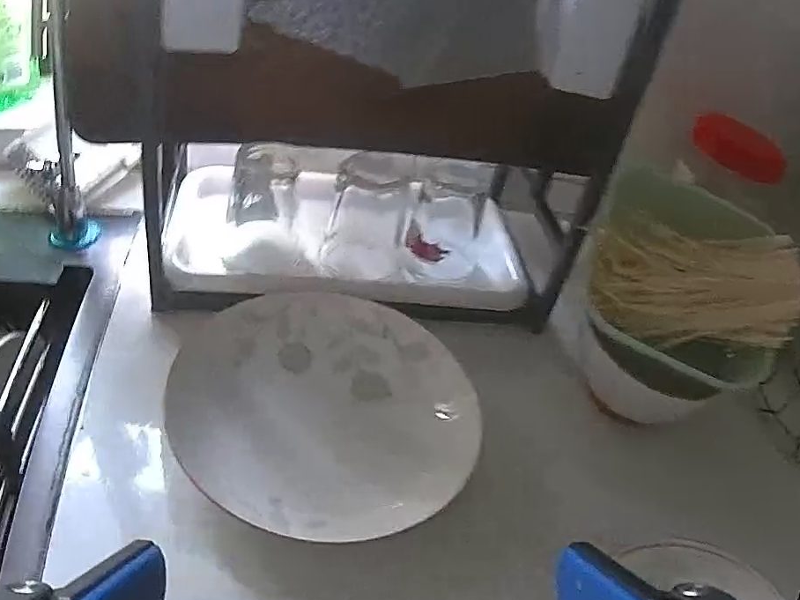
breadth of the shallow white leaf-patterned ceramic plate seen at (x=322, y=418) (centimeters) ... 18
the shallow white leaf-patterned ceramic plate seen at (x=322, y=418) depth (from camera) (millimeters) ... 404
